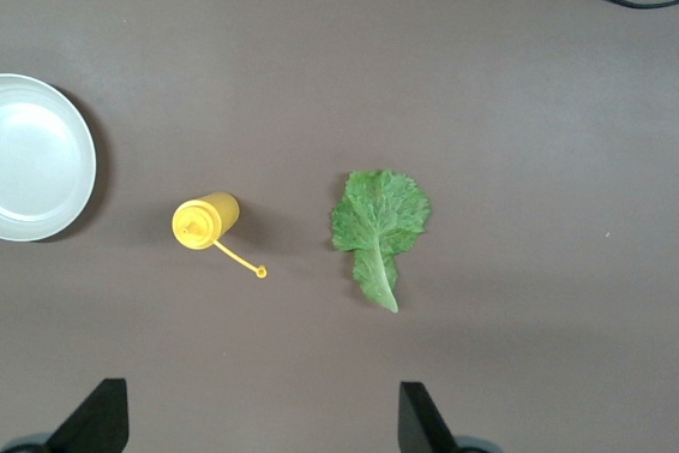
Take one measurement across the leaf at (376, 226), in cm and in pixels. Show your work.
Real size ≈ 14.1 cm
Edge pixels: (358, 282), (394, 172)
Size in the image = √((394 - 358)² + (282 - 172)²) = 116 px
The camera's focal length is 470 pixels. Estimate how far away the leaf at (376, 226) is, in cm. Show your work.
Distance = focal length · real size / size in the image = 470 · 14.1 / 116 = 57.1 cm
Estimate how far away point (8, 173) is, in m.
0.573
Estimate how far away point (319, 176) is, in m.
0.577
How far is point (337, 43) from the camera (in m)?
0.553
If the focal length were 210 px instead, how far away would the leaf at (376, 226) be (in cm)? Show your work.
Distance = focal length · real size / size in the image = 210 · 14.1 / 116 = 25.5 cm
